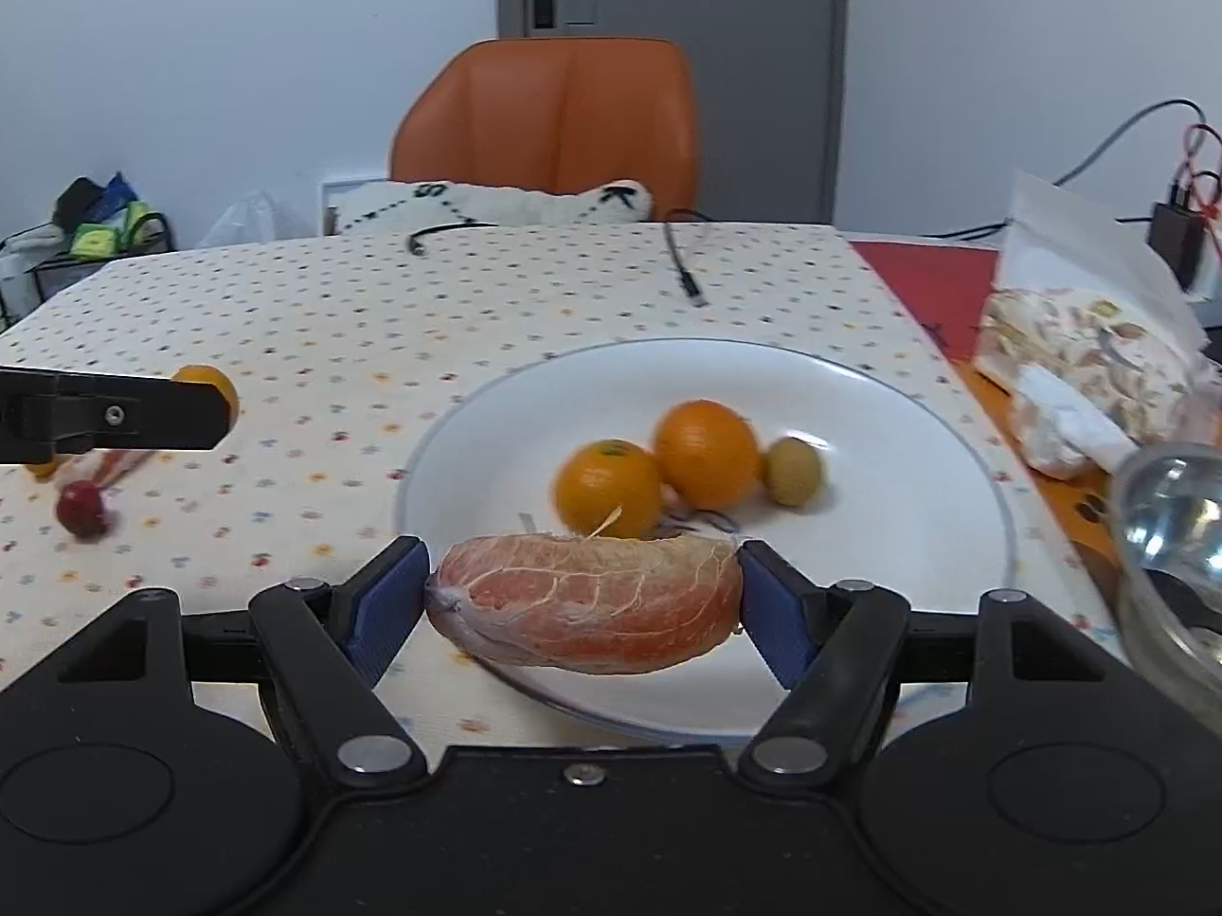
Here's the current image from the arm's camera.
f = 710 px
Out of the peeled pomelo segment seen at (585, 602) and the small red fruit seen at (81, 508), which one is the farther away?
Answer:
the small red fruit
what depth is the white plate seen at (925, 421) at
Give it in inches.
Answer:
about 10 inches
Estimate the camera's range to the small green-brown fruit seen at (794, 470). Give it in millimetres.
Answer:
about 257 millimetres
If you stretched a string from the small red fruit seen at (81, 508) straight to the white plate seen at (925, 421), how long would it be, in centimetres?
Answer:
about 36 centimetres
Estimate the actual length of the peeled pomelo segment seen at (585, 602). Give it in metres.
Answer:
about 0.06 metres
